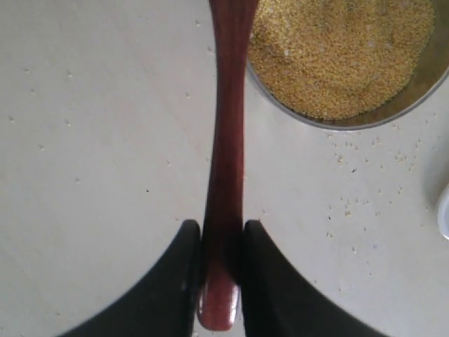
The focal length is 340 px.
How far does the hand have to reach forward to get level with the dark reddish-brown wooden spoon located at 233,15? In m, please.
0.009m
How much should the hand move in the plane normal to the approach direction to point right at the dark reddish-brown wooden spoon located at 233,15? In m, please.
0.004m right and 0.074m up
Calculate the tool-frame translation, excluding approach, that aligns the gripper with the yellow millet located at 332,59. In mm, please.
66mm right and 52mm up
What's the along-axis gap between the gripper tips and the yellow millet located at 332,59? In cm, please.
10.9cm
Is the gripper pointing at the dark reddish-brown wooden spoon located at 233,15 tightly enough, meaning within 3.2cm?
no
